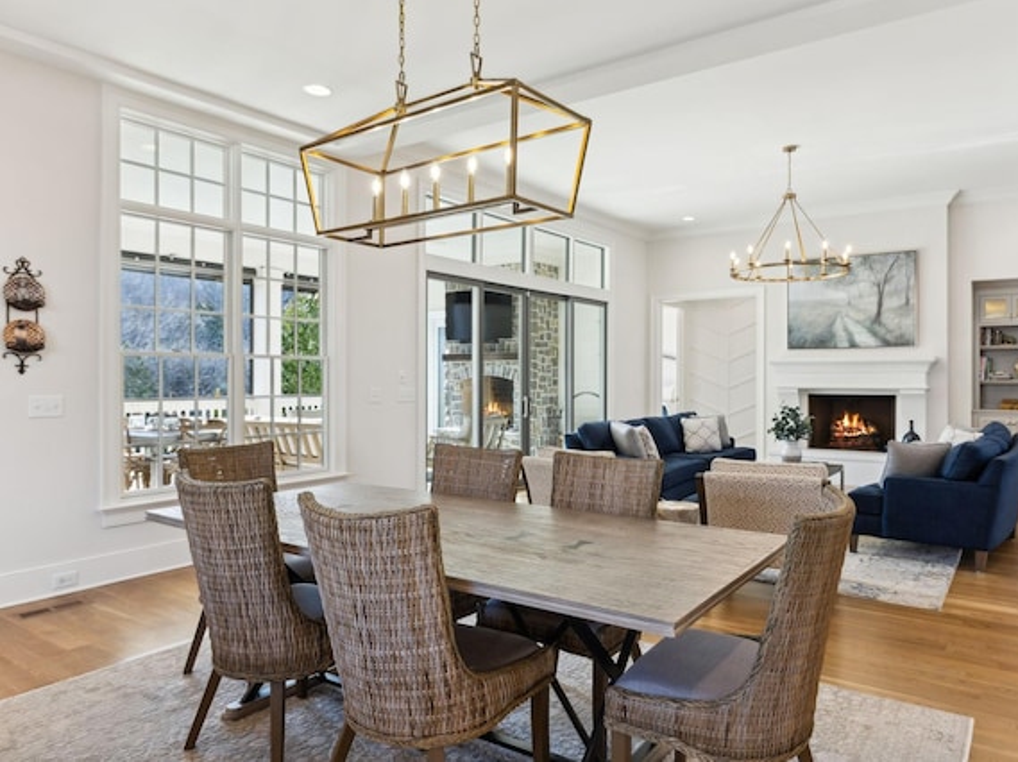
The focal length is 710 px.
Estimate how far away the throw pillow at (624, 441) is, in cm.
594.5
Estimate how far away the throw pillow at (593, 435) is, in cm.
603.5
